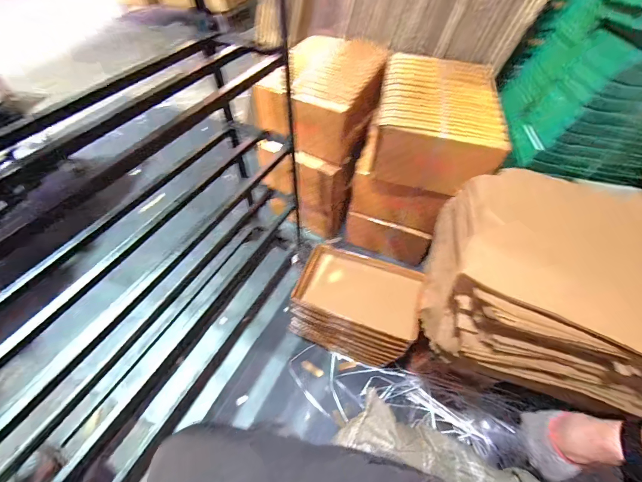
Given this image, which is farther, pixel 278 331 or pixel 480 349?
pixel 278 331

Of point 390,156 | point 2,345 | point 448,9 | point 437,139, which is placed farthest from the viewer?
point 448,9

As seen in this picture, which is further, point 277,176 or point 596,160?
point 277,176

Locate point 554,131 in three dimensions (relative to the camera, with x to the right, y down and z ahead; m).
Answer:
(0.708, -0.333, 0.892)

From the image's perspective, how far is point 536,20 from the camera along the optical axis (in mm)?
987

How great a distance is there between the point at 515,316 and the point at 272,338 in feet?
2.742

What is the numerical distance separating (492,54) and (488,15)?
129 mm

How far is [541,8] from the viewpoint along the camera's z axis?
3.217 ft

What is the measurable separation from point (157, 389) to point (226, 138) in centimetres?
84.9

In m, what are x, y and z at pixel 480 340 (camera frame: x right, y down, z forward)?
(0.292, 0.182, 0.538)

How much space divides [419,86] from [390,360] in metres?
0.897

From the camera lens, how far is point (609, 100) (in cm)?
77.0

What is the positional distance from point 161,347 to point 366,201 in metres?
0.894

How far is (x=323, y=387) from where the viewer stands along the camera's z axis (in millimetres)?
991

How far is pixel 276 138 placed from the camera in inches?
33.60

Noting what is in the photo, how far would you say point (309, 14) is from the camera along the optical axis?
4.273 feet

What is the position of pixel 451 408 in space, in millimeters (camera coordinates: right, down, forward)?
(414, 532, 932)

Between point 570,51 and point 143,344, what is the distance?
1.632 m

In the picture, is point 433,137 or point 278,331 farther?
point 278,331

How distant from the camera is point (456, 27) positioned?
42.06 inches

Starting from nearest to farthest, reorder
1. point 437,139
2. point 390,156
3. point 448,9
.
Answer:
point 437,139 < point 390,156 < point 448,9

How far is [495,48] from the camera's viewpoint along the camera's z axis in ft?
3.530

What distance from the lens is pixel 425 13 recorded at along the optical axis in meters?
1.081
